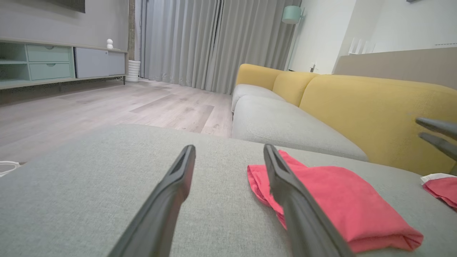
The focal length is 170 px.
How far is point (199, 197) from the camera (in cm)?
25.8
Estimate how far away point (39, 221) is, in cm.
18.5
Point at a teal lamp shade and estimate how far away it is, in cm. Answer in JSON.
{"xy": [291, 14], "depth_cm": 269.7}
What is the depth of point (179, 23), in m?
3.32
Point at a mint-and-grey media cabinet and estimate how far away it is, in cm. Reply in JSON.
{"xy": [53, 62], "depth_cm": 152.4}
